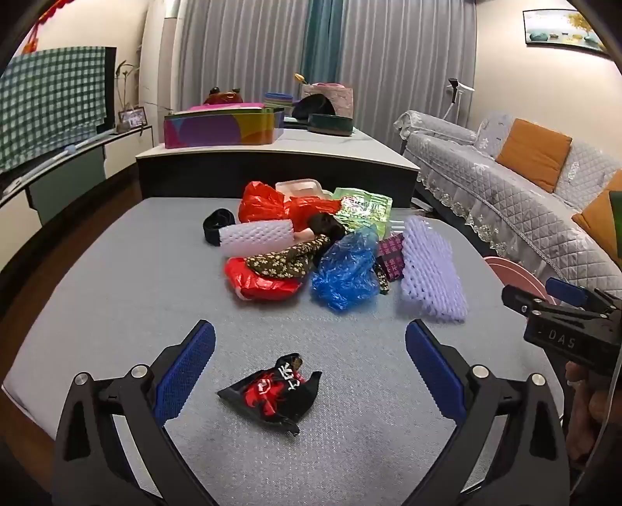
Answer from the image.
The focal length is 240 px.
distance from camera to point <409, 308> (cm): 25
depth of point <394, 424> (cm): 15
est. distance point <409, 308> to point <137, 275> (cm): 34
front-most of point <304, 444>, point <137, 275>: point <304, 444>
proximity winner point <325, 181> vs point <313, 328>: point <313, 328>
depth to point <317, 313> (cm): 24
point <325, 181>–point <313, 328> distance (cm): 29
